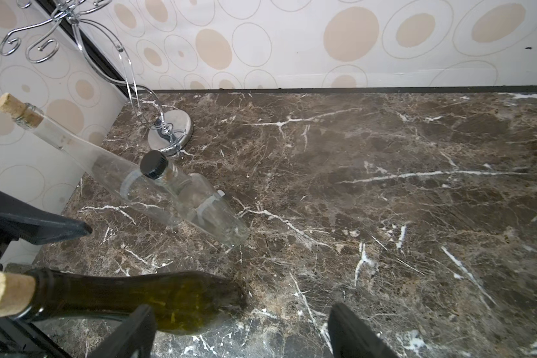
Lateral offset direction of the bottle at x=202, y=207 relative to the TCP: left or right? left
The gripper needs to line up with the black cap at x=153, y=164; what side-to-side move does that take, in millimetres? 94 millimetres left
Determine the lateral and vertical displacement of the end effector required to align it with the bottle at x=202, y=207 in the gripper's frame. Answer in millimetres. 54 millimetres left, 59 millimetres down
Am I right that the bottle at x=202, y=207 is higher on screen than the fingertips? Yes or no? yes
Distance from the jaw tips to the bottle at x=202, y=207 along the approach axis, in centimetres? around 18.9 centimetres
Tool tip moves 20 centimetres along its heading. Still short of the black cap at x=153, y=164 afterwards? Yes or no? no
